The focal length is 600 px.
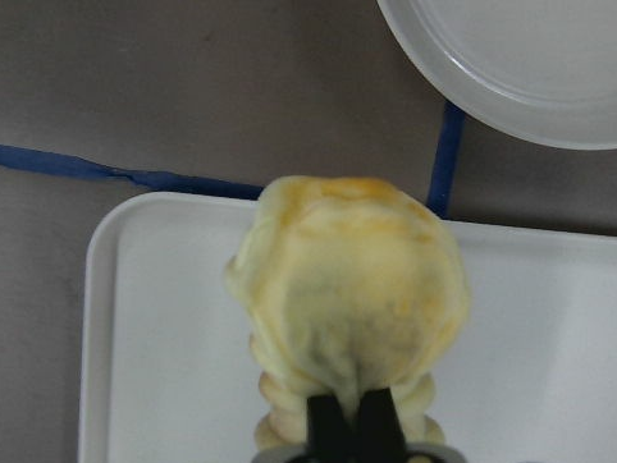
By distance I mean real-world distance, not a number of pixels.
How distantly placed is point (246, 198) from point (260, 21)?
79 mm

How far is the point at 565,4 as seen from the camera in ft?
0.844

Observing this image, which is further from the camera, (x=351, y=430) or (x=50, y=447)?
(x=50, y=447)

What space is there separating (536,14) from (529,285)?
124mm

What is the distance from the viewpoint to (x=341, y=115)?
266 mm

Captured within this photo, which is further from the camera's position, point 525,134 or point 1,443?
point 1,443

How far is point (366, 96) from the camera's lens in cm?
26.5

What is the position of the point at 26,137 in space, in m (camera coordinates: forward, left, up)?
(0.261, 0.125, 0.042)

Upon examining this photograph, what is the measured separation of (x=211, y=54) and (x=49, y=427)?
0.631 feet

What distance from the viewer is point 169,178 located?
0.878ft

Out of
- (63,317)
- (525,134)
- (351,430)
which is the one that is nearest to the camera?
(351,430)

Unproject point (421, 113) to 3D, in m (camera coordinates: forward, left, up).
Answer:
(0.267, -0.051, 0.054)

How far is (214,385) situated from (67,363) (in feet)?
0.229

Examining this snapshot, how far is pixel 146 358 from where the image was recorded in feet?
0.924

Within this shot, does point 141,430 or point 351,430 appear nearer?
point 351,430

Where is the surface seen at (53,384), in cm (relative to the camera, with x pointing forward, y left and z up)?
(28.3, 12.1, -7.2)

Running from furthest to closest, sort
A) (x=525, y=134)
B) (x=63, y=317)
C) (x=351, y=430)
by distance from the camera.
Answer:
(x=63, y=317) > (x=525, y=134) > (x=351, y=430)

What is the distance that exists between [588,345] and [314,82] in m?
0.182

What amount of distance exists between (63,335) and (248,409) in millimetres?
94

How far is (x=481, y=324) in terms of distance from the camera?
28.6 centimetres

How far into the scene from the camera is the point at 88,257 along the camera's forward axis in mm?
261

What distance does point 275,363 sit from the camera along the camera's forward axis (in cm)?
15.1

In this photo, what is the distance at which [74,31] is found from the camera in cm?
25.3
